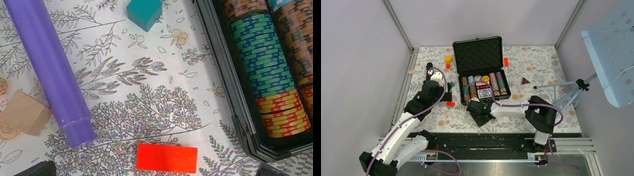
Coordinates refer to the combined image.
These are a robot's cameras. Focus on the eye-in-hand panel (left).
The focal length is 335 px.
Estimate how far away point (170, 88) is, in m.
0.33
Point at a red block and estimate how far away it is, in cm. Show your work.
Location: (167, 158)
Edge pixels: (137, 156), (196, 160)
Apparent size = √((196 − 137)² + (160 − 156)²) = 59 px
Actual size ≈ 5.5 cm
Depth = focal length × actual size / apparent size = 335 × 5.5 / 59 = 31.2 cm
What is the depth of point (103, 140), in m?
0.32
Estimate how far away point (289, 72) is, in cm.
29.3
